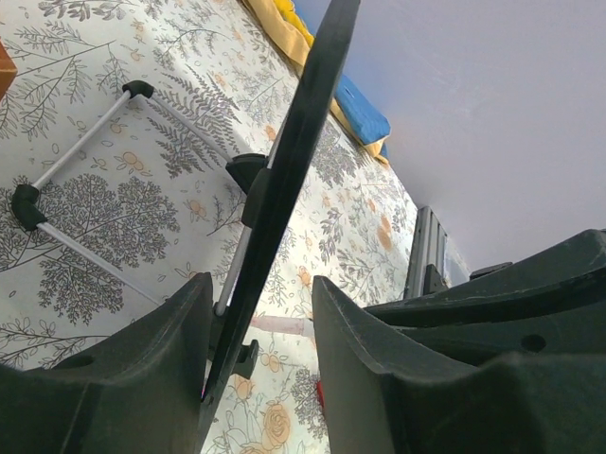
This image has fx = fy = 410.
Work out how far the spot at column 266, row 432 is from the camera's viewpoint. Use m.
About 0.271 metres
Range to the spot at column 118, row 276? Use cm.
About 23.2 centimetres
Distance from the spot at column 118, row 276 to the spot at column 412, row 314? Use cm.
About 16.6 centimetres
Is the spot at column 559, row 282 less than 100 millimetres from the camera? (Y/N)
N
